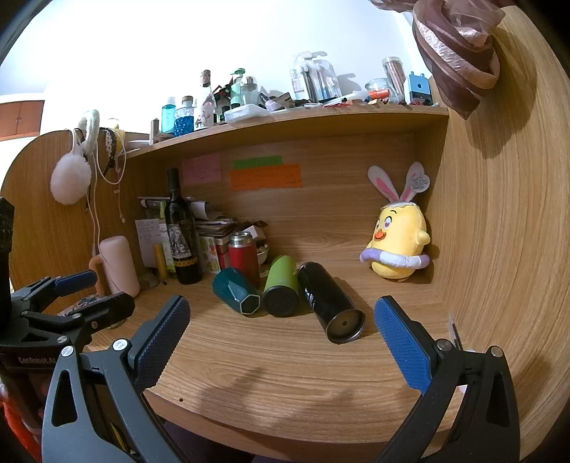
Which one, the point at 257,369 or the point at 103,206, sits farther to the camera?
the point at 103,206

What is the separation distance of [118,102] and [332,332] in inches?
45.66

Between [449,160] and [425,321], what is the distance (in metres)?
0.288

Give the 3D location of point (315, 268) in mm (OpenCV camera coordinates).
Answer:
(67, 62, 425)

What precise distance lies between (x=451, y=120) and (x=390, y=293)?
358 mm

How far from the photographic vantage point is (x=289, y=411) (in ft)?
0.608

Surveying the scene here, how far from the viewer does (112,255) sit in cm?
39.0

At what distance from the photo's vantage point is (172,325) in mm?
87

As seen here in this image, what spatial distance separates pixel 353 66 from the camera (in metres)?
0.455

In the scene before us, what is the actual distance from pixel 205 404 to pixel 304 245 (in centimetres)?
48.6

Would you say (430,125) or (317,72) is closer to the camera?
(430,125)

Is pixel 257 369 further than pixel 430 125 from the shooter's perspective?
No

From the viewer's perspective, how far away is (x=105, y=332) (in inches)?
11.81

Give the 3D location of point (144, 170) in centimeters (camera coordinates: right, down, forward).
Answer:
(-41.8, -20.1, 56.0)

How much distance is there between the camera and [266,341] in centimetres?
31.4

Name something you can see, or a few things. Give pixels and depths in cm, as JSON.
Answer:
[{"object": "green cup", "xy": [281, 285], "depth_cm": 36.3}, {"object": "black cup", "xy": [328, 300], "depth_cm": 31.4}, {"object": "teal cup", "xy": [235, 290], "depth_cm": 38.1}]

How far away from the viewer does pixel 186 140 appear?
1.278ft

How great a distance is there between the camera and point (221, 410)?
0.186m
